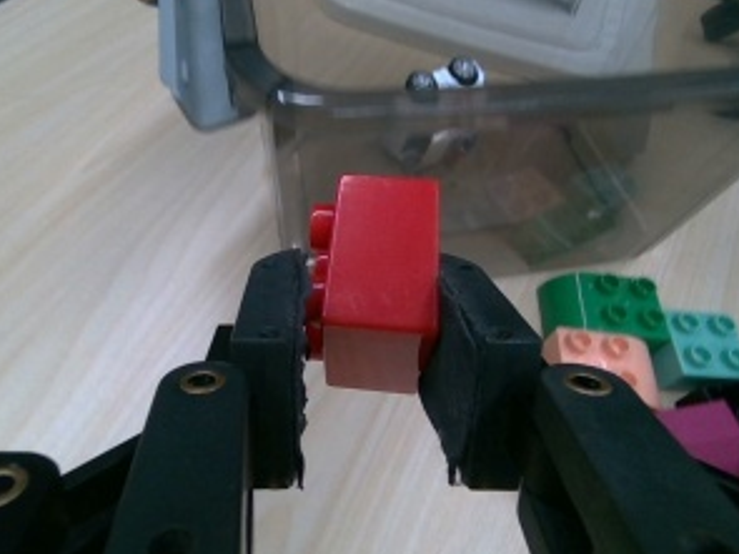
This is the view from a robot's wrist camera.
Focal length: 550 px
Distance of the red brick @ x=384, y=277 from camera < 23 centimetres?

Yep.

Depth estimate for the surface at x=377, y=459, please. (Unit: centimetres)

Close to 22.4 centimetres.

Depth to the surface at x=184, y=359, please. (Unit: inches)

Somewhere near 9.3 inches.

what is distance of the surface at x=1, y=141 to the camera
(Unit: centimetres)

About 29.3 centimetres from the camera.

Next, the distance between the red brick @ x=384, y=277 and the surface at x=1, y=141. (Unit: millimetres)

Somewhere around 303 millimetres.

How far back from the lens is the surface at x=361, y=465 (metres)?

0.222 metres from the camera.

